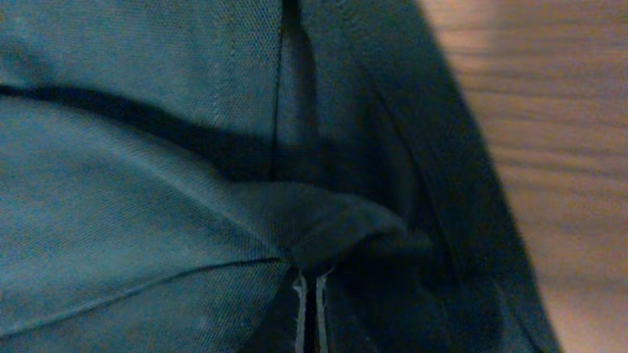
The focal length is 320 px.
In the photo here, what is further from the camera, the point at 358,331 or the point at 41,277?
the point at 41,277

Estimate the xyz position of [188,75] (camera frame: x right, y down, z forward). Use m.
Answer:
(-0.043, -0.035, 0.111)

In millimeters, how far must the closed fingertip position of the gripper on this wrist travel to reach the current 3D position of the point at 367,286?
22

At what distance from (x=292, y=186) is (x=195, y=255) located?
1.72 inches

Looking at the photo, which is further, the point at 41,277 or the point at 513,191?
the point at 41,277

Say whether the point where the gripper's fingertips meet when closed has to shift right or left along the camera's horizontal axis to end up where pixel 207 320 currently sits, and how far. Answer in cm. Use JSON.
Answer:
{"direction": "left", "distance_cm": 3.7}

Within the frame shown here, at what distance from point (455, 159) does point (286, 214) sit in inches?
2.24

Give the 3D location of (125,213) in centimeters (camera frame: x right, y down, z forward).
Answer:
(-6.9, 1.4, 11.7)

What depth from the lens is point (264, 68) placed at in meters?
0.104

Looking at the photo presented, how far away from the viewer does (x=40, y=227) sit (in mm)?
123

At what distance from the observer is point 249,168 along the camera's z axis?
11.1 cm

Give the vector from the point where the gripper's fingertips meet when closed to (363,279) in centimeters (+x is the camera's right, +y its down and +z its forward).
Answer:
(1.8, 0.0, 1.1)

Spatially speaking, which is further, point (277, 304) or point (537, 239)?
point (537, 239)

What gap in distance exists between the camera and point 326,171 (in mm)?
107

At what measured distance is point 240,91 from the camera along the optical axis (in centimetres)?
10.7

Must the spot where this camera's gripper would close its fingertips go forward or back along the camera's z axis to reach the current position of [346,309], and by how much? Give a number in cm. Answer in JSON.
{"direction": "back", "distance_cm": 2.4}

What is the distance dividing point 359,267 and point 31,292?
0.133 meters

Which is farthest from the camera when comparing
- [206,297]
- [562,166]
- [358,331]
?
[206,297]

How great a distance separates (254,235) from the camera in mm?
108

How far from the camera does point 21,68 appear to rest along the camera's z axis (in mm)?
121

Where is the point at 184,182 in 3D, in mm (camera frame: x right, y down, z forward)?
(-44, 3, 111)

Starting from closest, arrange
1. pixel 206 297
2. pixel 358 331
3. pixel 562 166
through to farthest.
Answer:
1. pixel 358 331
2. pixel 562 166
3. pixel 206 297

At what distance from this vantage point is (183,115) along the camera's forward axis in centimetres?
11.4

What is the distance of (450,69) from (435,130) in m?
0.019

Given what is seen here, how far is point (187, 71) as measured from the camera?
0.111m

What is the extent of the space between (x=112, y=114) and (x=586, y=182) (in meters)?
0.161

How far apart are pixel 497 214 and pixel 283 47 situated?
0.086 m
